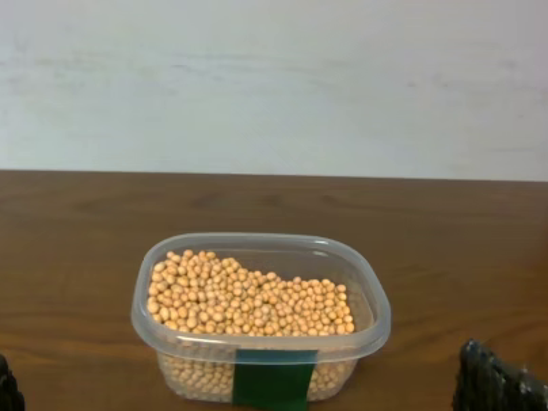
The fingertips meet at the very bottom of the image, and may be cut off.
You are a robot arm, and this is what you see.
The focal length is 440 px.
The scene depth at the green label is 26.8 cm.
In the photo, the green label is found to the right of the gripper.
